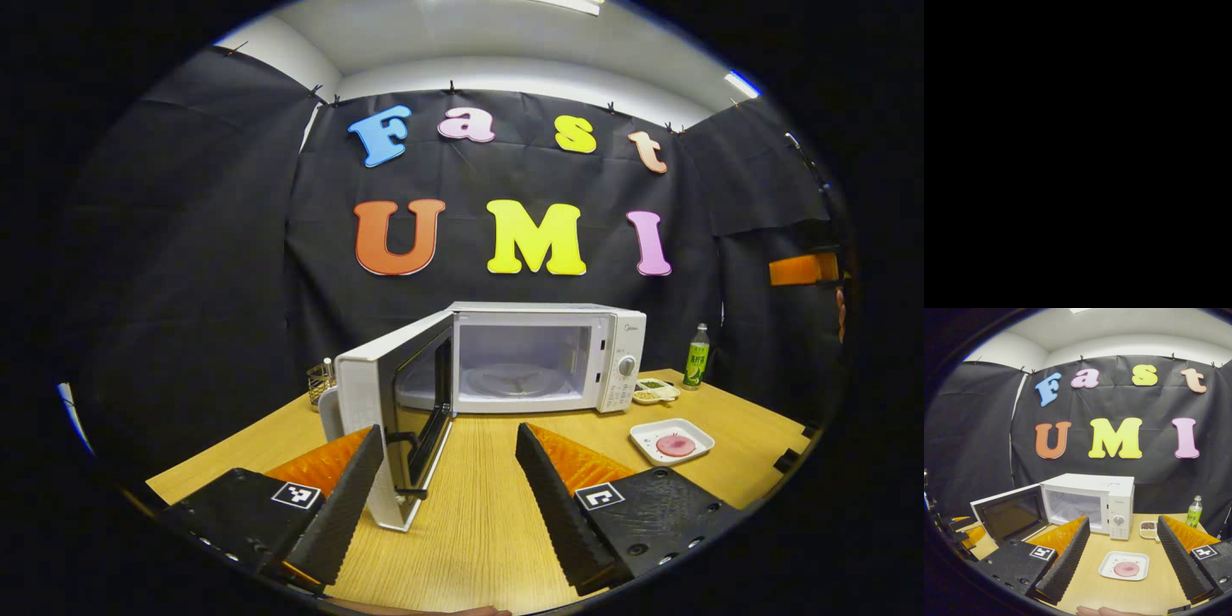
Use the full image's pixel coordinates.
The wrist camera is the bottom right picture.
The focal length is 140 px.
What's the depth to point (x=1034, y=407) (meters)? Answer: Looks like 1.039m.
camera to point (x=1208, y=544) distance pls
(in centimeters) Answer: It's about 4.6cm away.
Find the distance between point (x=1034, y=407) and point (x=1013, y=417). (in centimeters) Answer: 23.2cm or so.
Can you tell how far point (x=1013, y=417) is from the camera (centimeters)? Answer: That's 108.7cm.
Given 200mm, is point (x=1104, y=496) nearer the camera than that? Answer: Nope
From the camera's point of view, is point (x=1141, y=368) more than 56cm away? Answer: Yep
